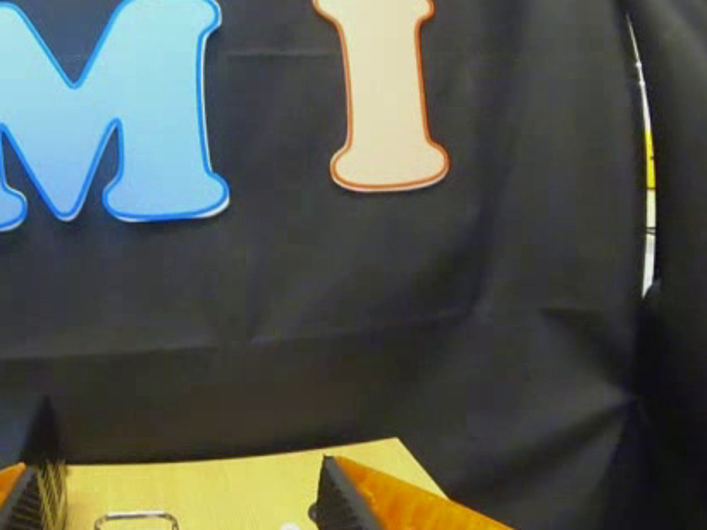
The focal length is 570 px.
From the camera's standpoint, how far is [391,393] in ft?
2.367

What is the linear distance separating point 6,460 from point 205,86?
1.541 feet

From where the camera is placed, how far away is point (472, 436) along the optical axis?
757mm

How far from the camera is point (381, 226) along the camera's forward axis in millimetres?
674

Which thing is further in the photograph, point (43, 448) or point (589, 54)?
point (589, 54)

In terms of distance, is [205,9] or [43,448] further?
[205,9]

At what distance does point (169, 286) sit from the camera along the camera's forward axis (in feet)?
1.917

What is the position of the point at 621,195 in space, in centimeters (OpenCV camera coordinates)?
(42.7, -11.0, 77.9)

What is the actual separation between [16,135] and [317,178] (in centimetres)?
34.3

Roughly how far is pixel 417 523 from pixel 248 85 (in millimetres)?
565

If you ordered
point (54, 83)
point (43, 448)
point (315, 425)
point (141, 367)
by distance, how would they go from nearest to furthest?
point (43, 448) < point (54, 83) < point (141, 367) < point (315, 425)

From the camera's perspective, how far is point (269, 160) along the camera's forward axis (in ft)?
1.990

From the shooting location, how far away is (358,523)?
0.118 m

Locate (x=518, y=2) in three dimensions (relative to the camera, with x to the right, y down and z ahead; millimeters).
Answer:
(275, -413, 702)

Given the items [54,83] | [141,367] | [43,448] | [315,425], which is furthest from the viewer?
[315,425]

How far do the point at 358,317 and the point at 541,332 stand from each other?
290mm

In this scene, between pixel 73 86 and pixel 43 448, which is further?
pixel 73 86

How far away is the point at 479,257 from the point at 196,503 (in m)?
0.491

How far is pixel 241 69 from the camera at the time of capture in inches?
22.69

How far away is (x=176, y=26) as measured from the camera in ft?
1.759

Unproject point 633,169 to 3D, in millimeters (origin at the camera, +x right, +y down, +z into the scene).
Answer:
(455, -154, 776)

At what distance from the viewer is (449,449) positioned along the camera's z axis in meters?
0.750

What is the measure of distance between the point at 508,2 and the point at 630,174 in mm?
335
